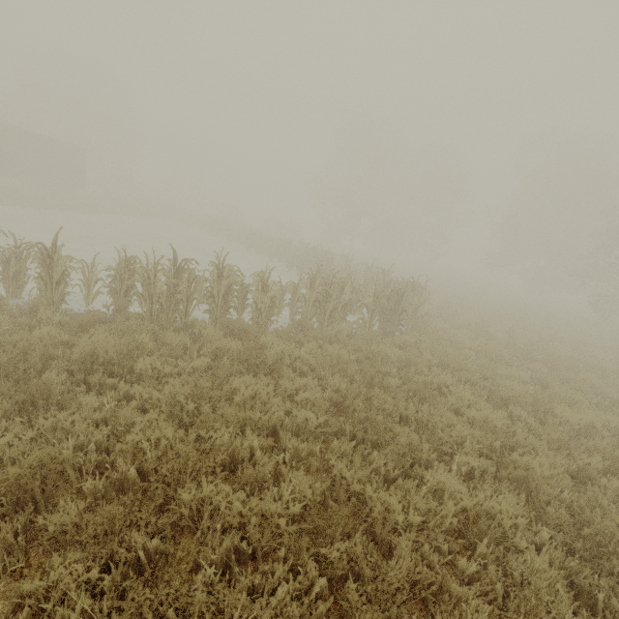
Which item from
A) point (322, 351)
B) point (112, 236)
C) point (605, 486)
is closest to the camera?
point (605, 486)

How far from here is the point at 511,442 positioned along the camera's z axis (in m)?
5.38

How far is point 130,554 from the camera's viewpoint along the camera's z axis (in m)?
2.30

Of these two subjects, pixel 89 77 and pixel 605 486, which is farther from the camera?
pixel 89 77

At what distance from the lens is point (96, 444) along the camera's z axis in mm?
3598

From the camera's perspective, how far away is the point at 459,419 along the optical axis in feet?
17.9

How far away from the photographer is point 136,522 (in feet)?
9.43

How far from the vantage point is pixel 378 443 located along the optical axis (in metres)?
5.04

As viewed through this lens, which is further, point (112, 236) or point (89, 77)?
point (89, 77)

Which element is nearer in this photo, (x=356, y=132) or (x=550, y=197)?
(x=550, y=197)

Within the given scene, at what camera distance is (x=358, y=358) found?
7.73m

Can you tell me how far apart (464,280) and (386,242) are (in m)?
11.1

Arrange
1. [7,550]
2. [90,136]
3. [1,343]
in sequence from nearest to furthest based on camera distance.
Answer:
[7,550], [1,343], [90,136]

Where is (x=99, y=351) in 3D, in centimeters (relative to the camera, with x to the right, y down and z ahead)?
(-339, 68, 498)

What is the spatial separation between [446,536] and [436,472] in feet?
2.91

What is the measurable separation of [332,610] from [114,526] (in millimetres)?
2006

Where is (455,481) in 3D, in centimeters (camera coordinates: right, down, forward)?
(179, 211, 381)

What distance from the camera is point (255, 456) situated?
3.89 m

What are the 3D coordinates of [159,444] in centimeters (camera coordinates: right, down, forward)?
(-176, 158, 361)
